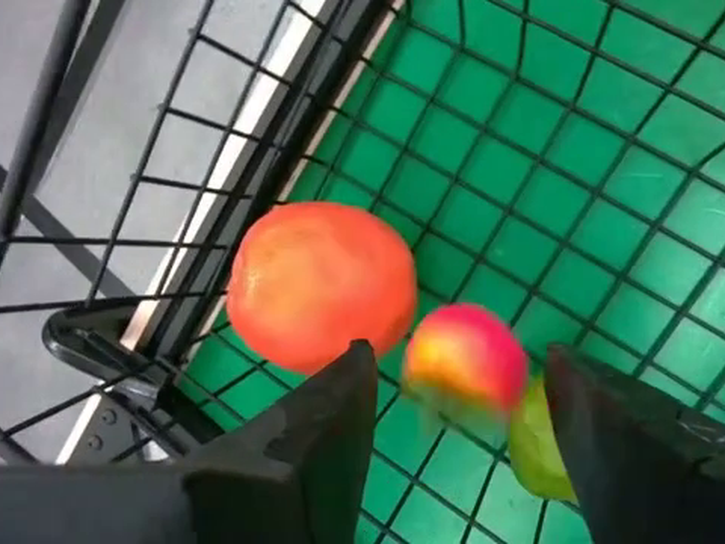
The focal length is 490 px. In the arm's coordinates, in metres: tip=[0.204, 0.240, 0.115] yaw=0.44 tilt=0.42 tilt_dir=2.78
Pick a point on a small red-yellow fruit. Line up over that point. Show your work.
Small red-yellow fruit: pixel (462, 360)
Spot straight below the gripper: (467, 358)
Gap right in the image ≈ 0.000 m
Gap up in the image ≈ -0.001 m
Image right, in the arm's axes = (cos(yaw), sin(yaw)) = (cos(0.44), sin(0.44)) = (0.905, 0.426)
Image up, in the arm's axes = (-sin(yaw), cos(yaw)) = (-0.426, 0.905)
Move = gap right · image right + gap up · image up = 0.000 · (0.905, 0.426) + (-0.001) · (-0.426, 0.905) = (0.000, -0.001) m
Goal = tip + move = (0.204, 0.240) + (0.000, -0.001) = (0.204, 0.239) m
Length of the move = √(0.000² + (-0.001)²) = 0.001 m
Lined up already (within 0.02 m)? 0.001 < 0.02, so yes
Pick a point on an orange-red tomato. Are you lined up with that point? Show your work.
Orange-red tomato: pixel (325, 284)
Spot straight below the gripper: (467, 358)
Gap right in the image ≈ -0.059 m
Gap up in the image ≈ 0.012 m
Image right, in the arm's axes = (cos(yaw), sin(yaw)) = (cos(0.44), sin(0.44)) = (0.905, 0.426)
Image up, in the arm's axes = (-sin(yaw), cos(yaw)) = (-0.426, 0.905)
Move = gap right · image right + gap up · image up = -0.059 · (0.905, 0.426) + 0.012 · (-0.426, 0.905) = (-0.059, -0.014) m
Goal = tip + move = (0.204, 0.240) + (-0.059, -0.014) = (0.145, 0.226) m
Length of the move = √((-0.059)² + (-0.014)²) = 0.061 m
Lined up (within 0.02 m)? 0.061 ≥ 0.02, so no
